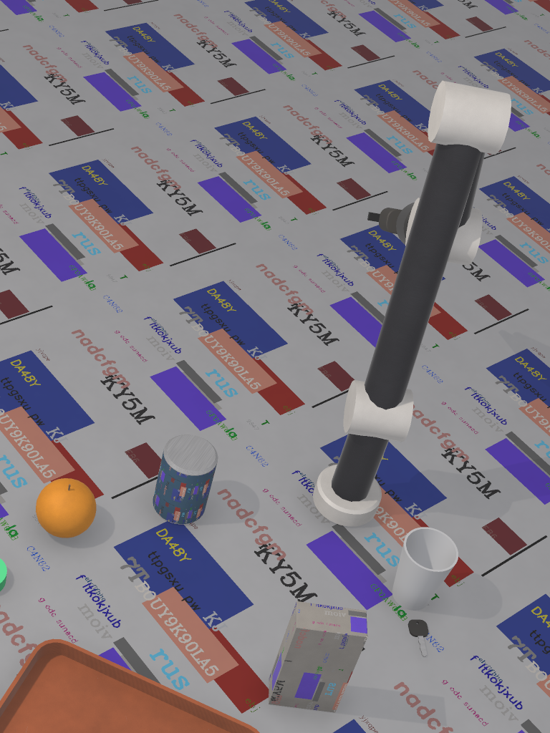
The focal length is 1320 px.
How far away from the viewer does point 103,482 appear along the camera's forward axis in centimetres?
185.2

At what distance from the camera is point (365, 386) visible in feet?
5.788

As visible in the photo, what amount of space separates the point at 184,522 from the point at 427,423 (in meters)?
0.465

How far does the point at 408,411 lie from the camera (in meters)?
1.760

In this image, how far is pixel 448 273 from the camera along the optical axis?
2377 millimetres

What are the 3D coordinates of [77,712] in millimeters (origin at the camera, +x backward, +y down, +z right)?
(-1578, 413, -235)

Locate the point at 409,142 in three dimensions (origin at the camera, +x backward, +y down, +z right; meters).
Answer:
(-2.674, -0.452, 0.273)

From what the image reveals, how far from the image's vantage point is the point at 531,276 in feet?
7.950

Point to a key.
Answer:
(419, 633)

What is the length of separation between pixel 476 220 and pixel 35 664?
30.31 inches

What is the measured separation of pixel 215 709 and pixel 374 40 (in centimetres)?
180.5

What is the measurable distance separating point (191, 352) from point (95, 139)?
1.907ft

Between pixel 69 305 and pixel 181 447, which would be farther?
pixel 69 305

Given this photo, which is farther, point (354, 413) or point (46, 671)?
point (354, 413)

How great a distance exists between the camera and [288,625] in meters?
1.589

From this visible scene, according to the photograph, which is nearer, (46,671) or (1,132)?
(46,671)

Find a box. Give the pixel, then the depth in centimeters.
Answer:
(317, 656), 157.4 centimeters

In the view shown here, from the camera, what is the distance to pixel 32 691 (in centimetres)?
158.6

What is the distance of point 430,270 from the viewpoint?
5.376 ft
